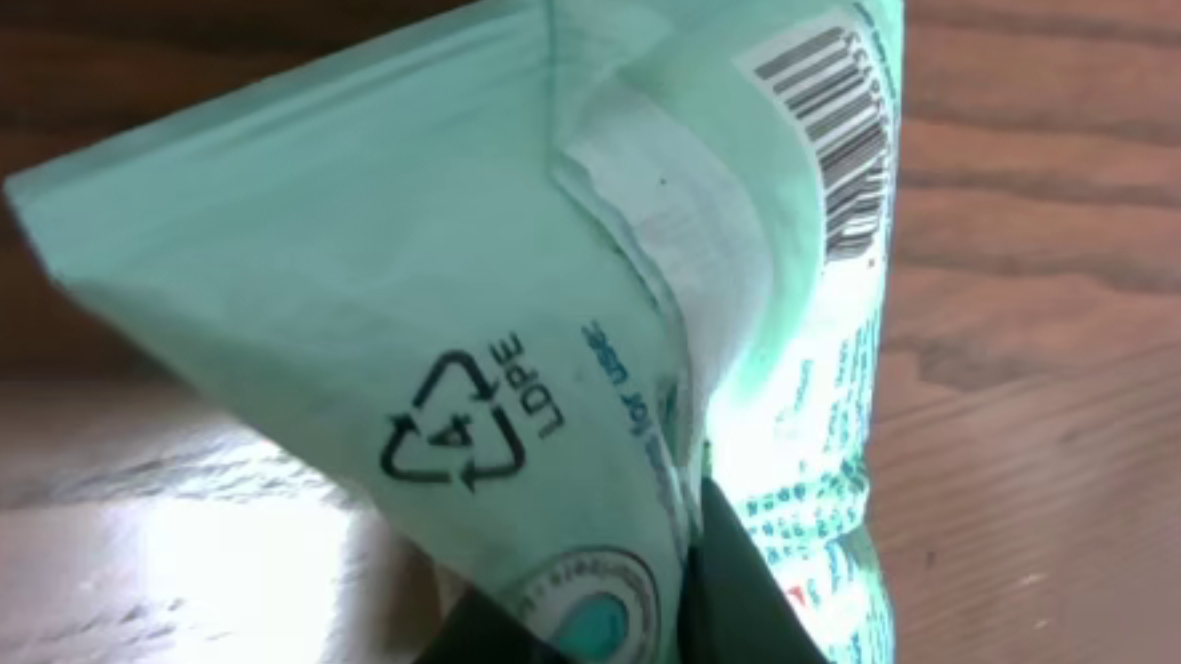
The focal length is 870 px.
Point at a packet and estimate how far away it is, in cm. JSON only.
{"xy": [499, 249], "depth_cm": 7.6}
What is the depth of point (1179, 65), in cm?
14.6
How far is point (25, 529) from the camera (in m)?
0.087
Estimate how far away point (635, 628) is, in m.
0.068
